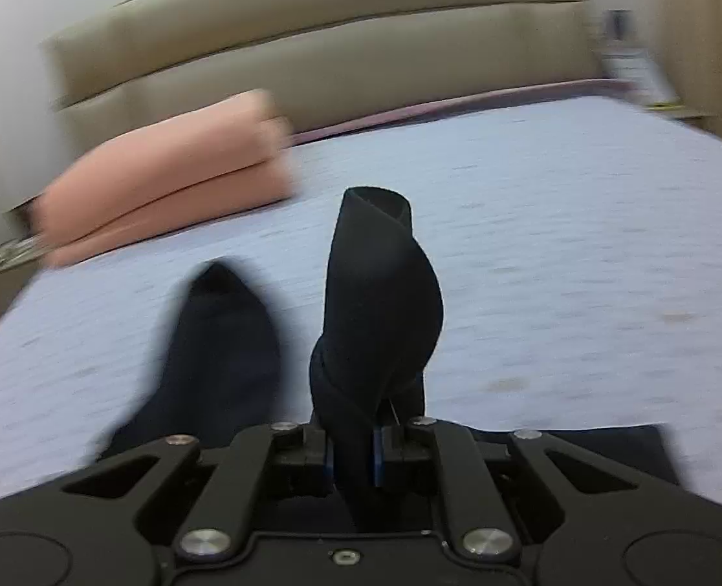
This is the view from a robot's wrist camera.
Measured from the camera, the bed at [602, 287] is 53.9 cm away.
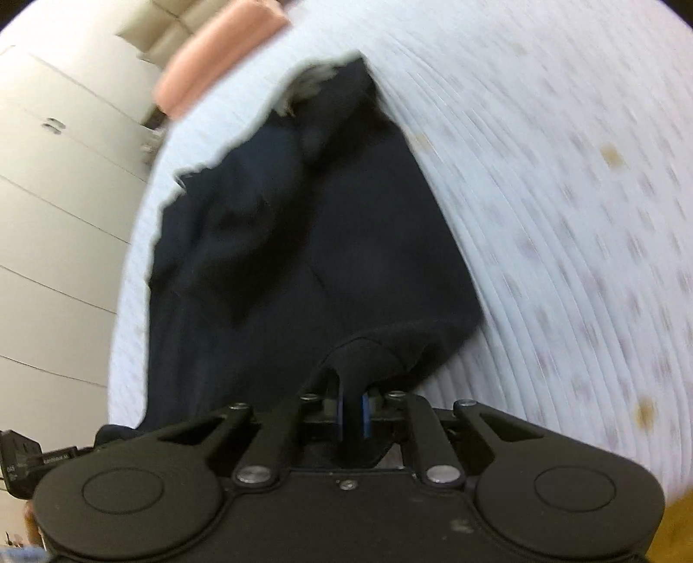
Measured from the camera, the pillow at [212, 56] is 85.3 cm away.
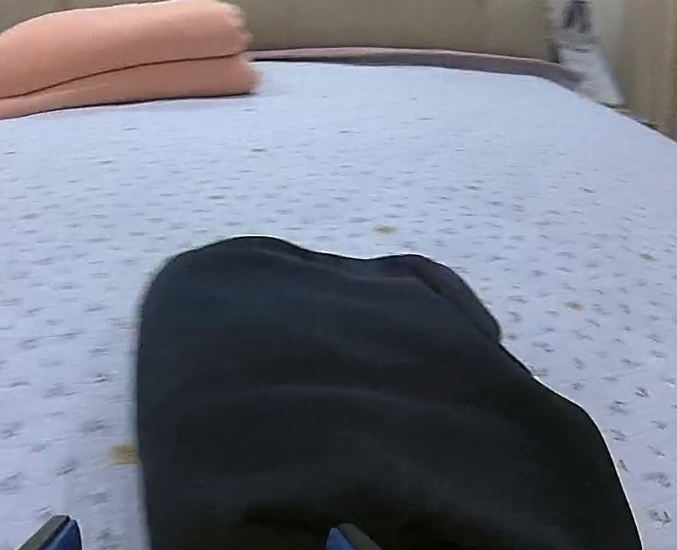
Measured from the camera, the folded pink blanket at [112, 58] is 126.9 cm away.
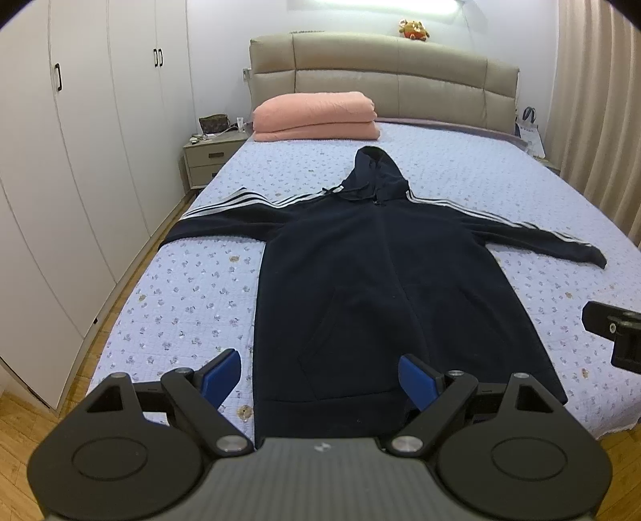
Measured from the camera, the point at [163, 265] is 58.8 cm away.
